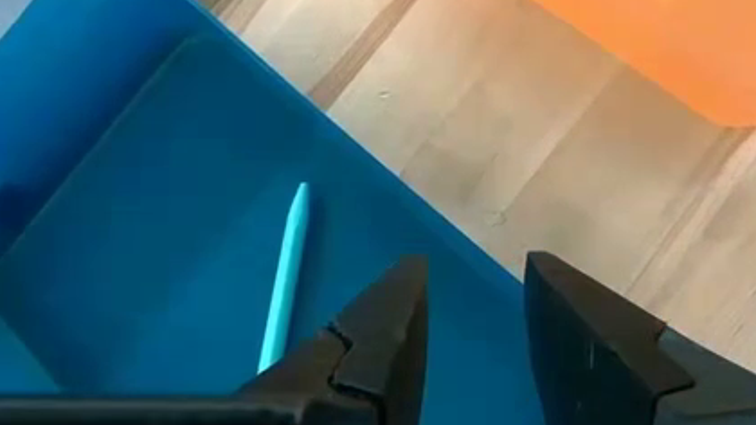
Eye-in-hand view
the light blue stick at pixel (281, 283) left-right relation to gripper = Left.
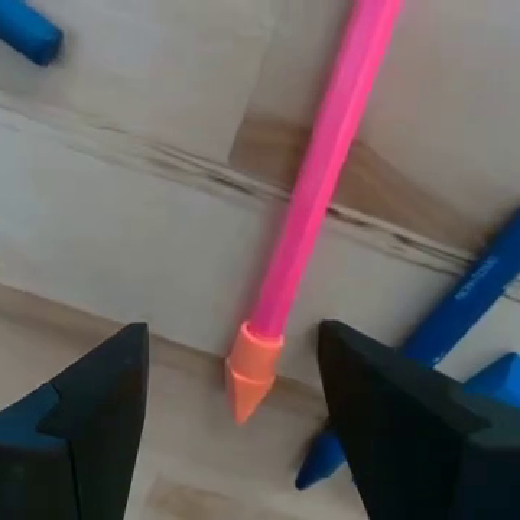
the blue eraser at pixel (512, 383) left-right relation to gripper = Right.
